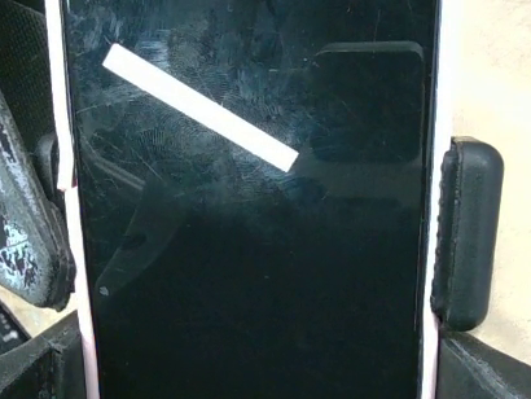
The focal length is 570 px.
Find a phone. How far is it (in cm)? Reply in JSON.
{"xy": [244, 45], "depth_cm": 10.0}
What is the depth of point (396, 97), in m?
0.100
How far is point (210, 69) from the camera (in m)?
0.102
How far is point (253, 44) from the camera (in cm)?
10.0
